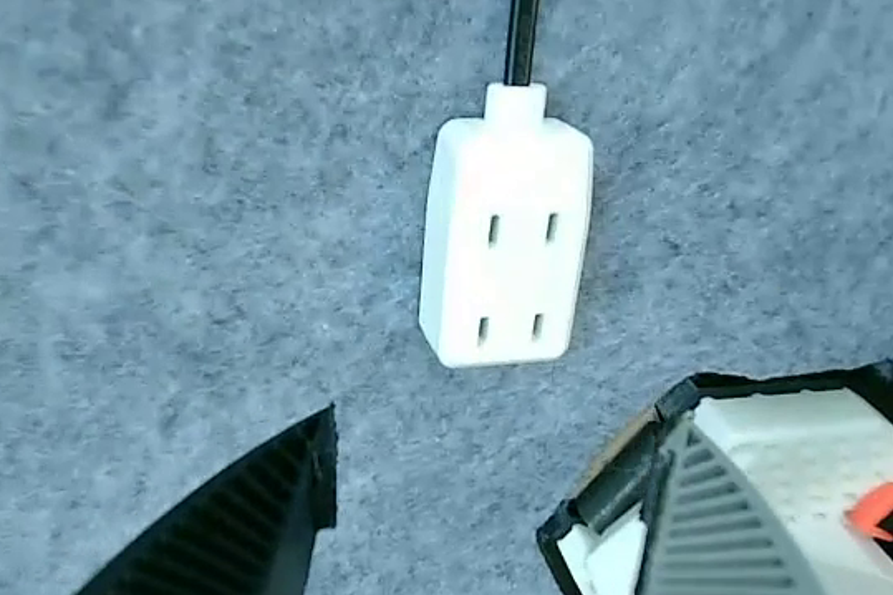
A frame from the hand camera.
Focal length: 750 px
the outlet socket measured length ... 6cm
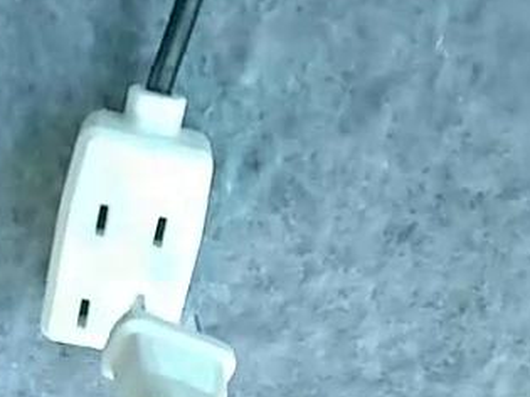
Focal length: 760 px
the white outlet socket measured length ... 5cm
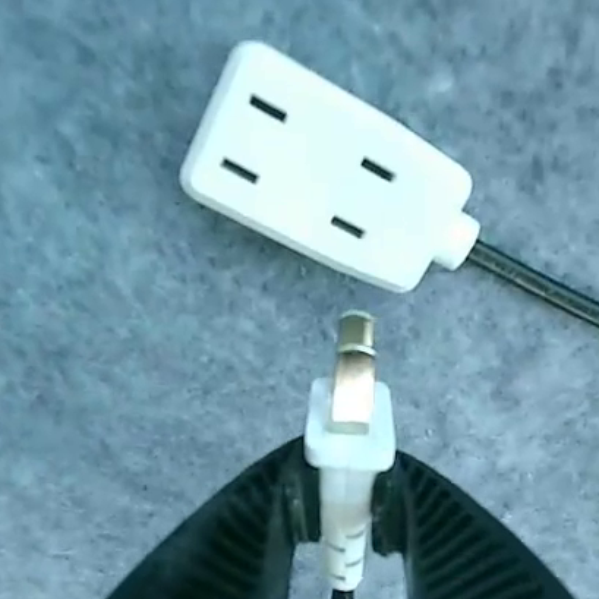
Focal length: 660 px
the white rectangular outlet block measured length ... 6cm
